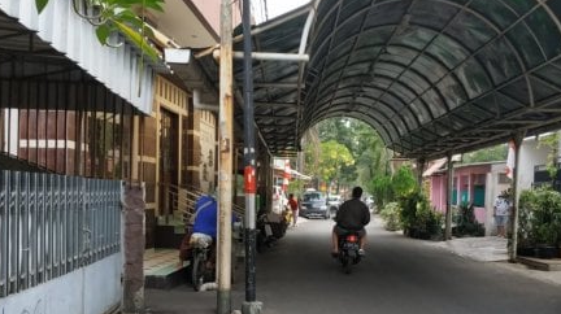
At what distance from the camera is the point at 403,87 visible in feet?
67.5

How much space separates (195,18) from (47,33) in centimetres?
1043

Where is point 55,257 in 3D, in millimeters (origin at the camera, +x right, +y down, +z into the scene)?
(-1981, 885, 6171)

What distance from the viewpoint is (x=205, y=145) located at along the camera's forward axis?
2133cm

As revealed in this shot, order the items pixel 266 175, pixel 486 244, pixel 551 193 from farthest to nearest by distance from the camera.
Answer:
pixel 266 175 > pixel 486 244 > pixel 551 193

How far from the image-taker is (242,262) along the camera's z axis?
1385 cm

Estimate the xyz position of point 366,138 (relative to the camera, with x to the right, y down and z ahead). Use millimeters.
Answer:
(8109, -1768, 64540)

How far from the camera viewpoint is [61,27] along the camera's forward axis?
5184 millimetres

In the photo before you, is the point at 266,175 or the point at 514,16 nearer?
the point at 514,16

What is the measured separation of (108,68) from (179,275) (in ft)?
17.4

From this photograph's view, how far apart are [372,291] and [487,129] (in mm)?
7704

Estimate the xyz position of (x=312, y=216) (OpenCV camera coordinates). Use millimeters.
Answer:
(2217, 4098, 47947)

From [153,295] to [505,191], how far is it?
60.1 feet

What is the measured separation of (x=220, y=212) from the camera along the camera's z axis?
8982 millimetres

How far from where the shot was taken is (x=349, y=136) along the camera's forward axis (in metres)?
72.5

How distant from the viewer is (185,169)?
18377 millimetres

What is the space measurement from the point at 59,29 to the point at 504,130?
1438 centimetres

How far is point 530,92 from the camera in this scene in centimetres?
1350

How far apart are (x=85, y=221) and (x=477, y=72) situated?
10.9 metres

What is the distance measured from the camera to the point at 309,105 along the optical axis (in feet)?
61.8

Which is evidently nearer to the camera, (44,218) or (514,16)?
(44,218)

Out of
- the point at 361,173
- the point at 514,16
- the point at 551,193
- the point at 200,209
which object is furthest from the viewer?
the point at 361,173

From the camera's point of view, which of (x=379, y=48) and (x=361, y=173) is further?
(x=361, y=173)
